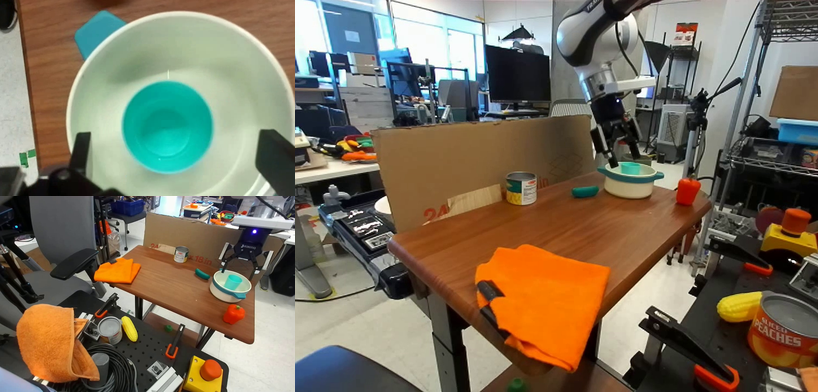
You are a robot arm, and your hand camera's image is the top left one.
Q1. 3.6 inches of clearance, enough for the blue cup at [168, 127]?
A1. yes

Q2. Range to the dish at [245, 79] in inches? Round it. Number only.
A2. 8

Q3. The blue cup at [168, 127] — depth in inches? Round it. Number only.
A3. 9

